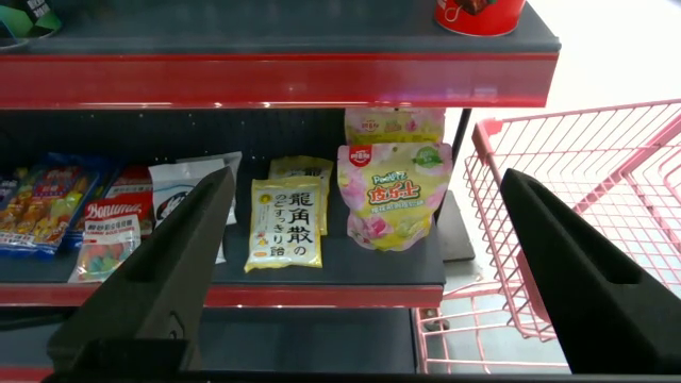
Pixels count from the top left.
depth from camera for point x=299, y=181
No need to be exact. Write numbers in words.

Sixty-seven centimetres.

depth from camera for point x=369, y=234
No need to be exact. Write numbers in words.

Sixty-one centimetres.

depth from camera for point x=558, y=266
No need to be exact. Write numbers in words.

Nine centimetres.

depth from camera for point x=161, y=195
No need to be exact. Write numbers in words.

Sixty-four centimetres.

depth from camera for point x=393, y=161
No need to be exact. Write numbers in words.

Fifty-four centimetres.

